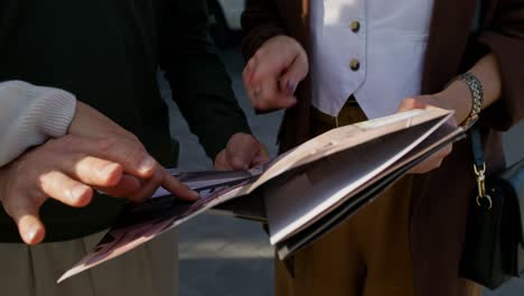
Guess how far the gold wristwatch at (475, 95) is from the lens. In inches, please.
about 43.5in
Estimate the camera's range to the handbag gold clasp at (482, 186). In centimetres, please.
about 120.8cm
